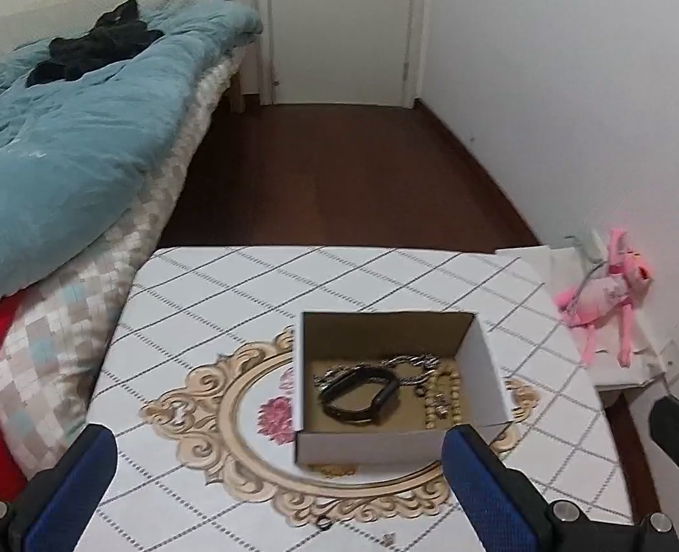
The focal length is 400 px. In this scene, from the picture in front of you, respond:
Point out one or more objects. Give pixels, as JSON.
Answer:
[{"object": "ring", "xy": [326, 525]}]

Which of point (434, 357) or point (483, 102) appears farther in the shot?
point (483, 102)

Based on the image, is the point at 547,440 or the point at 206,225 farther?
the point at 206,225

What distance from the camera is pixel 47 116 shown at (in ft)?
1.52

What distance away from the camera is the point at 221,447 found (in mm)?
308

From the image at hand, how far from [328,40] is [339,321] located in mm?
2047

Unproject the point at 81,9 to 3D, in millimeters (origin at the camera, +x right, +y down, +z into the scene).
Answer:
(-1248, -1454, 1384)

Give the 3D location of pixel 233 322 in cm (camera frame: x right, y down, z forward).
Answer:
(-11.3, 5.0, 41.2)

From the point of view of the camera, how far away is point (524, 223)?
1290 mm

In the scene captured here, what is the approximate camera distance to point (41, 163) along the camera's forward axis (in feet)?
1.24

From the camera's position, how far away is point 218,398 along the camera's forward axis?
13.52 inches

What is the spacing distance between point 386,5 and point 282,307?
2.06 m

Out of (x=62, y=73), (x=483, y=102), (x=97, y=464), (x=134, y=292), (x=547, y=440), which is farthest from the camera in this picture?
(x=483, y=102)

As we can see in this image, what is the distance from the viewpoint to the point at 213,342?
0.39m

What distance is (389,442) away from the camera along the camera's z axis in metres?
0.28

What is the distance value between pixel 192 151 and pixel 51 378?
609 millimetres

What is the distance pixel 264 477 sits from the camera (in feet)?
0.96

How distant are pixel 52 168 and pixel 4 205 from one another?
0.09m
